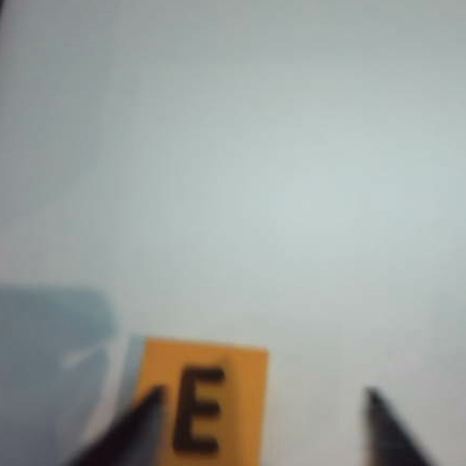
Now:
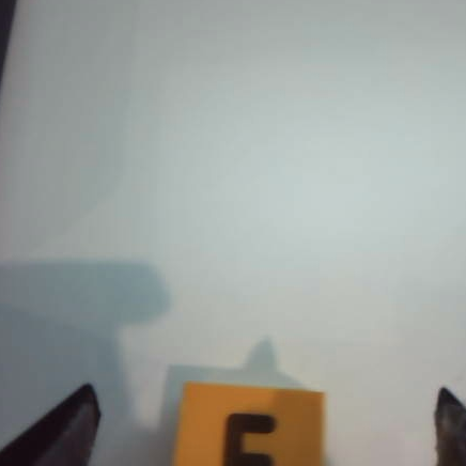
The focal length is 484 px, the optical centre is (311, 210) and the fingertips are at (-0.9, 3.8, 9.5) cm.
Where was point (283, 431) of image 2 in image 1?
[231, 384]
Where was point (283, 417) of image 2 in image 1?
[232, 372]
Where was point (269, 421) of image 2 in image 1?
[219, 375]
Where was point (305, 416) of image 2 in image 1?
[250, 371]
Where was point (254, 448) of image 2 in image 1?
[204, 397]
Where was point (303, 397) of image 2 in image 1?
[249, 355]
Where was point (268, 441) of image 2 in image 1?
[217, 392]
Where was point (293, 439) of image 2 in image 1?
[239, 391]
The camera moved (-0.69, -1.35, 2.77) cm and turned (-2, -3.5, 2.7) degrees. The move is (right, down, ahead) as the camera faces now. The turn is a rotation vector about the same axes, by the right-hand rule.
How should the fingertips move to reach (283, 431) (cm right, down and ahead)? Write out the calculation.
Match in image 1: (231, 384)
Lens distortion: small
Corrected for the turn = (231, 384) rotated by (2, 3.5, -2.7) degrees = (270, 367)
Shift in y = 367 - 431 = -64 px
Pixels from centre = 367 - 210 = 157 px
Depth = (focal length * move down - pixels from centre * move ahead) / shift = (484 * (-1.35) - 157 * 2.77) / (-64) = (-653.4 - 434.89) / (-64) = -1088.29 / (-64) = 17.0 cm
Right of the camera = (x - centre x) * depth / focal length = (283 - 311) * 17.0 / 484 = -1.0 cm
Down from the camera = (y - centre y) * depth / focal length = (431 - 210) * 17.0 / 484 = 7.8 cm
Offset = (right, down, depth) - fingertips = (-1.0, 7.8, 17.0) - (-0.9, 3.8, 9.5) = (-0.1, 4.0, 7.5) cm
Would closing now pinch that exact spot? no
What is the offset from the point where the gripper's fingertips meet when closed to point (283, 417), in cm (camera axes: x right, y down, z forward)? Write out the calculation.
Match in image 1: (232, 372)
Lens distortion: small
Corrected for the turn = (232, 372) rotated by (2, 3.5, -2.7) degrees = (270, 355)
Shift in y = 355 - 417 = -62 px
Pixels from centre = 355 - 210 = 145 px
Depth = (focal length * move down - pixels from centre * move ahead) / shift = (484 * (-1.35) - 145 * 2.77) / (-62) = (-653.4 - 401.65) / (-62) = -1055.05 / (-62) = 17.0 cm
Right of the camera = (x - centre x) * depth / focal length = (283 - 311) * 17.0 / 484 = -1.0 cm
Down from the camera = (y - centre y) * depth / focal length = (417 - 210) * 17.0 / 484 = 7.3 cm
Offset = (right, down, depth) - fingertips = (-1.0, 7.3, 17.0) - (-0.9, 3.8, 9.5) = (-0.1, 3.5, 7.5) cm
Would closing now pinch that exact spot? no
